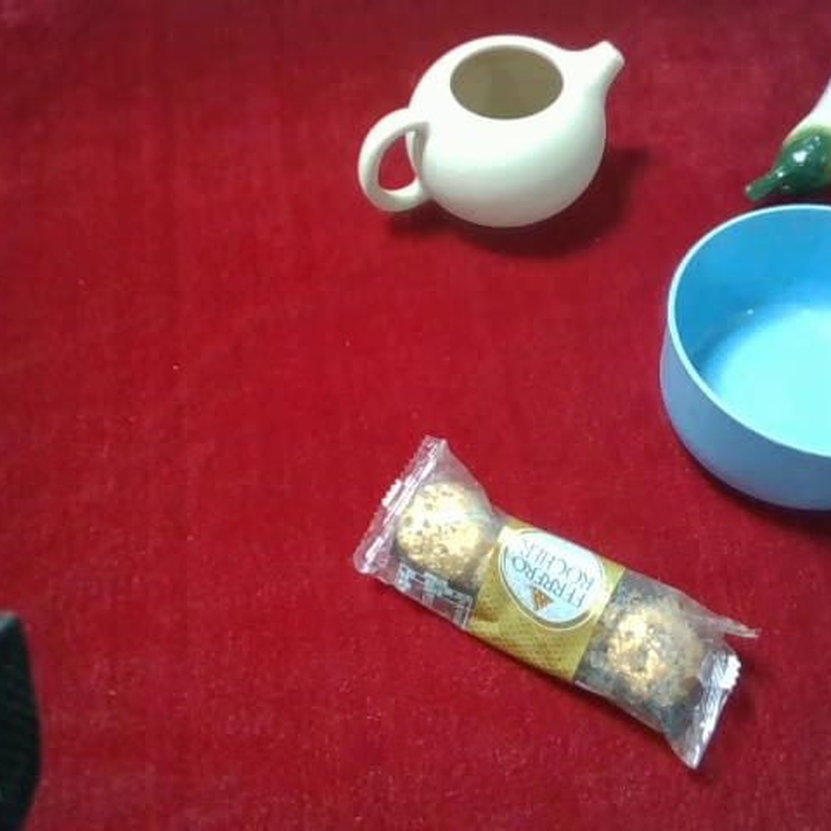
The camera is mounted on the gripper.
Which way should the snack be pushed to move it toward the nearest side edge of the photo, left or right? Right
Would a person facing the camera need to reach to their left to get the snack? Yes
